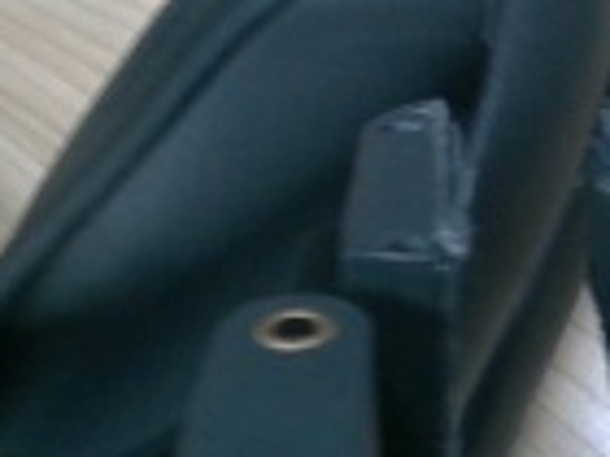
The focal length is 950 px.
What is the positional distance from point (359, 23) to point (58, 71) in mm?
97

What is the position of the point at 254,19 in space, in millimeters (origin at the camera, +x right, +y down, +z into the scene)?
(-10, -44, 197)

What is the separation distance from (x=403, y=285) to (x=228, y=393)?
1.7 centimetres

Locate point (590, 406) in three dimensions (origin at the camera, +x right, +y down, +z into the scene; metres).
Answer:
(0.051, 0.032, 0.168)

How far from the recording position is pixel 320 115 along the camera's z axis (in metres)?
0.18

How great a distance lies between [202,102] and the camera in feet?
0.62

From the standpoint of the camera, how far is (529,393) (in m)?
0.17

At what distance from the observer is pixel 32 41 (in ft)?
0.85

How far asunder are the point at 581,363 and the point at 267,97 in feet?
0.26

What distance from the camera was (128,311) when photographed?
0.17 m

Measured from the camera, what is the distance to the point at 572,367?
0.17 meters

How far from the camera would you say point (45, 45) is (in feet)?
0.84

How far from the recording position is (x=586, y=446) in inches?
6.54

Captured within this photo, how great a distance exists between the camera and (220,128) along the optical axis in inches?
7.33

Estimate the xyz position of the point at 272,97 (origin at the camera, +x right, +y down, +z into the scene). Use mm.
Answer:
(-6, -26, 187)
